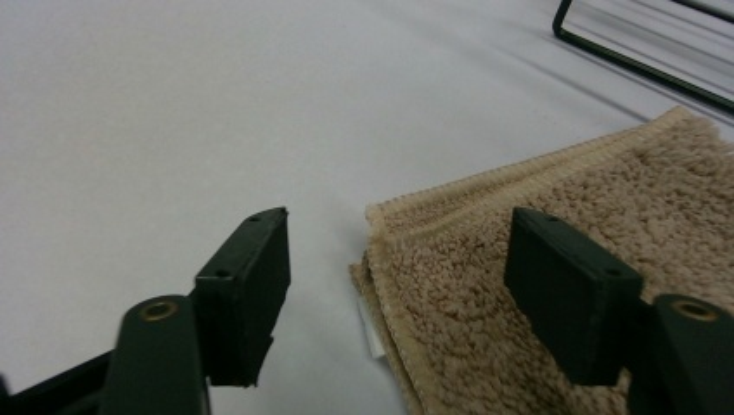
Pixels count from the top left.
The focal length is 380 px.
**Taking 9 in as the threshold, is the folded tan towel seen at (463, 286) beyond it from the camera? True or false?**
False

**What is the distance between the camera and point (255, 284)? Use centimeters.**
7.2 cm

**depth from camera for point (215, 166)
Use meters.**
0.153 m

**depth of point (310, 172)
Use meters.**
0.150 m

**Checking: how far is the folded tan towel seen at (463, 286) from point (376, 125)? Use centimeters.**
8.7 cm

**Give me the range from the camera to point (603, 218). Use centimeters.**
11.2 cm

